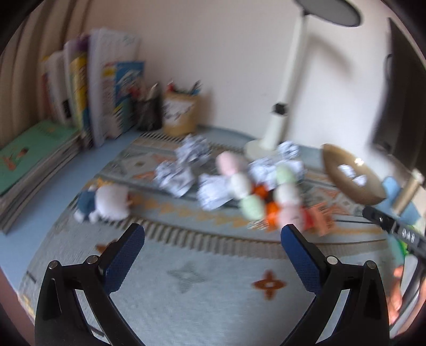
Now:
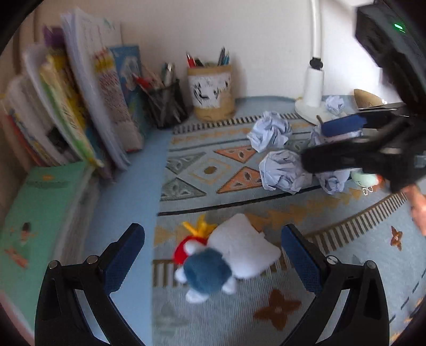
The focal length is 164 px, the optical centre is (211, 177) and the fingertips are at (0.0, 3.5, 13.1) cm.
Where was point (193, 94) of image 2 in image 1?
[164, 111]
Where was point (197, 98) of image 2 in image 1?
[165, 115]
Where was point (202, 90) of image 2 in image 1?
[169, 110]
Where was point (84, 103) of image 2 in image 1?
[87, 94]
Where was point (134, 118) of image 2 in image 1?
[120, 116]
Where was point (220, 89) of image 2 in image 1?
[182, 112]
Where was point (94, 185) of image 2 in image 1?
[76, 148]
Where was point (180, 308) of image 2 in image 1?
[70, 220]
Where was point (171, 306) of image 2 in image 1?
[68, 218]
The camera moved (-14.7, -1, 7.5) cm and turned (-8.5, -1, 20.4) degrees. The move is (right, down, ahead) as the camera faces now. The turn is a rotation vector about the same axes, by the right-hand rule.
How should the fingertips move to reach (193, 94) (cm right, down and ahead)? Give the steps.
In image 1: (164, 111)
Lens distortion: too large to triangulate
Estimated depth ≈ 30.0 cm
Right of the camera ≈ -3.6 cm
Down from the camera ≈ -16.8 cm
Offset = (right, down, depth) − fingertips = (-3.6, -16.8, 30.0) − (0.0, 3.5, 13.1) = (-3.6, -20.3, 16.9) cm
Between the fingers? no
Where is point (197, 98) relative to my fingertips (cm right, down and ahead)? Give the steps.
In image 1: (165, 115)
Lens distortion: too large to triangulate
Estimated depth ≈ 30.1 cm
Right of the camera ≈ -2.7 cm
Down from the camera ≈ -15.8 cm
Offset = (right, down, depth) − fingertips = (-2.7, -15.8, 30.1) − (0.0, 3.5, 13.1) = (-2.7, -19.3, 17.0) cm
Between the fingers? no
